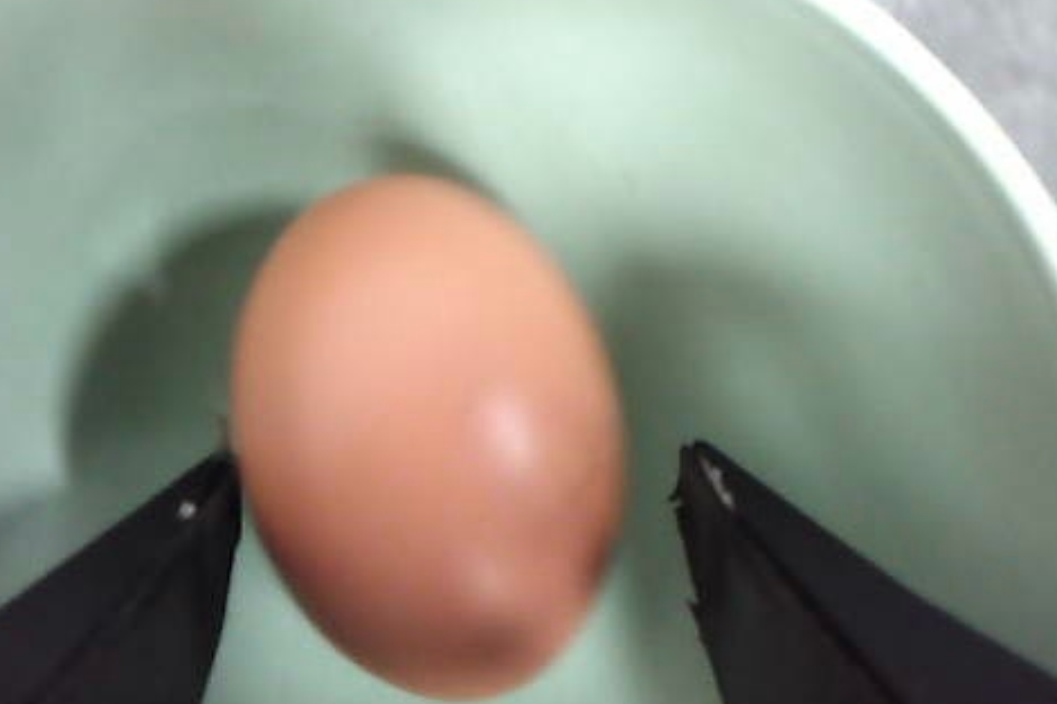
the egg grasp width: 4.3 cm.
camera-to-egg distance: 10.3 cm.
